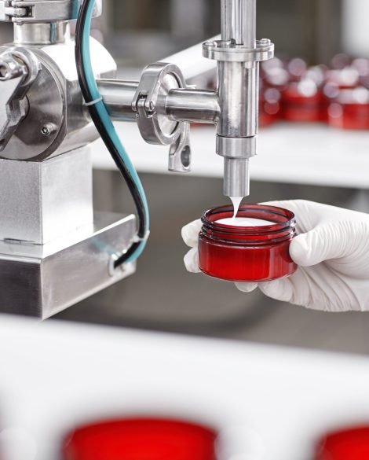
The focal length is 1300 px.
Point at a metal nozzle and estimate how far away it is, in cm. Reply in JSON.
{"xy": [236, 177], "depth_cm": 97.4}
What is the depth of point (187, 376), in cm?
130.1
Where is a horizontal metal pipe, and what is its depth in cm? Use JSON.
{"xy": [165, 104], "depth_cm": 97.0}
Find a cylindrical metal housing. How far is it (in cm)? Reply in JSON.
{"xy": [238, 99], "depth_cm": 95.1}
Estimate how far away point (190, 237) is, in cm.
129.7
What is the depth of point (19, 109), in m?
0.974
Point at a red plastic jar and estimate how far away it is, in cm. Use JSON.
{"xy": [247, 244], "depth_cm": 103.4}
